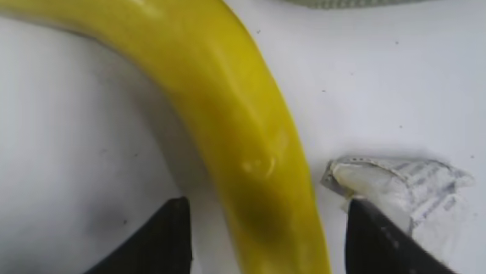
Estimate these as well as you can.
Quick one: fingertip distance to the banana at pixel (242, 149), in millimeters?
About 29 millimeters straight-line.
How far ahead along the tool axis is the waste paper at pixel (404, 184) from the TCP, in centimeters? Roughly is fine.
3 centimeters.
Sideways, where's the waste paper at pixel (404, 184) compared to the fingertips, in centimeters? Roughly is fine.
Looks like 5 centimeters right.
